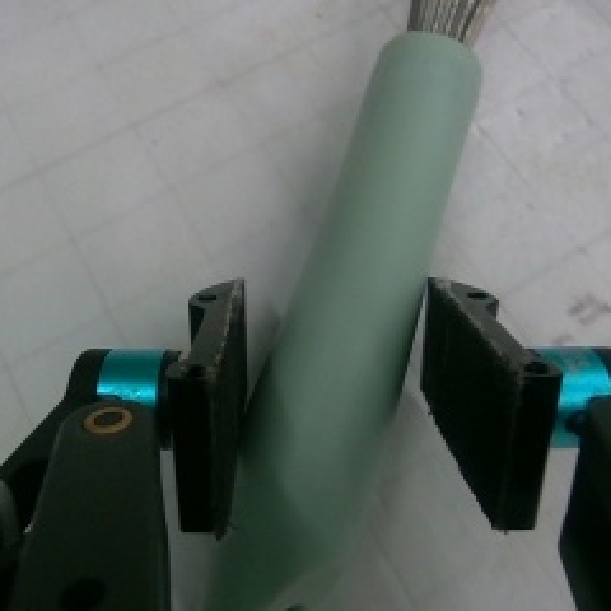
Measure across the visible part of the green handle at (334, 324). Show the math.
Physical span ≈ 1.9 cm
Edges: (288, 311), (408, 347)
Span in the image = √((408 - 288)² + (347 - 311)²) = 125 px
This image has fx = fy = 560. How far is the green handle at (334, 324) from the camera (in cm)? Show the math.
Distance from the camera = focal length · physical span / span in the image = 560 · 1.9 / 125 = 8.5 cm
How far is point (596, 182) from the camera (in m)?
0.126
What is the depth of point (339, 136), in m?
0.130
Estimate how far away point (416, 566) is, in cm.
10.2
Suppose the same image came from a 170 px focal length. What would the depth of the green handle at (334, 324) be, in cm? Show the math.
Distance from the camera = focal length · physical span / span in the image = 170 · 1.9 / 125 = 2.6 cm
